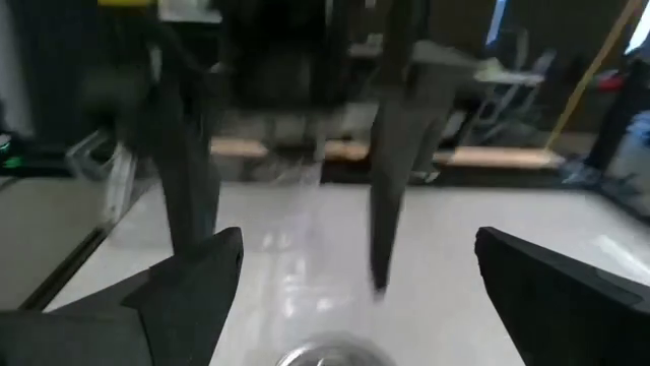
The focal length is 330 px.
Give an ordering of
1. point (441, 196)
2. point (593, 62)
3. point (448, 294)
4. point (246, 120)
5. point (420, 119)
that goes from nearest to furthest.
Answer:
point (420, 119) → point (246, 120) → point (448, 294) → point (441, 196) → point (593, 62)

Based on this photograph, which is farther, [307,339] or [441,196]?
[441,196]

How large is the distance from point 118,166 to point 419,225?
40.4 cm

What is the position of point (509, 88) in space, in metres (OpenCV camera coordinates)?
(1.719, -0.915, 3.158)

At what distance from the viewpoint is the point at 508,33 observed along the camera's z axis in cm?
281.9

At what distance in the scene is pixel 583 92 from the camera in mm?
2456

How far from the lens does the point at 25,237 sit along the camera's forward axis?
37.9cm

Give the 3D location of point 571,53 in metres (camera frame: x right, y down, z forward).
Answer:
(1.944, -1.056, 2.645)

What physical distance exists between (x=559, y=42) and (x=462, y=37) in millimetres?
777

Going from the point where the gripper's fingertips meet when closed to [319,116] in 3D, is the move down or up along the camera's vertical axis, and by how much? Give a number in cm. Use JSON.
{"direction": "up", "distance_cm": 5.1}

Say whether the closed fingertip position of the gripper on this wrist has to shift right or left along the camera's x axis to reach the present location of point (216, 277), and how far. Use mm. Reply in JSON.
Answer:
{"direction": "left", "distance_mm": 41}

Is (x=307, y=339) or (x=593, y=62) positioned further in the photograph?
(x=593, y=62)

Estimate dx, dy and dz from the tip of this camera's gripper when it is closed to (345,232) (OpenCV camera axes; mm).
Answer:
(10, 42, 314)

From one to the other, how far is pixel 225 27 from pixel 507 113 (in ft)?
11.949

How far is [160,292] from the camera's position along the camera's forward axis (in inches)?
2.56

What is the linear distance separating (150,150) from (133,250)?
0.949 feet

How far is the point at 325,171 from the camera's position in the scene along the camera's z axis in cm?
54.4

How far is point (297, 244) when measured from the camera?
0.396 meters

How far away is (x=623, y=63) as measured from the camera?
229.5 centimetres

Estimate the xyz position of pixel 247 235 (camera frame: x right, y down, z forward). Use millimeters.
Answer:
(-100, 61, 403)

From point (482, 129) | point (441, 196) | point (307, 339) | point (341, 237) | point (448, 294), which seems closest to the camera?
point (307, 339)

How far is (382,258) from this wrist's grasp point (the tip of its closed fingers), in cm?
2.2

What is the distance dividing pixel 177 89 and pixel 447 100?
116mm

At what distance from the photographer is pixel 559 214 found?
49.6 centimetres

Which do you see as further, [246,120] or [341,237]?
[341,237]

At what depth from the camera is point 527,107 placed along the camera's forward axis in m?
3.142

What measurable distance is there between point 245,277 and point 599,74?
2.966 metres
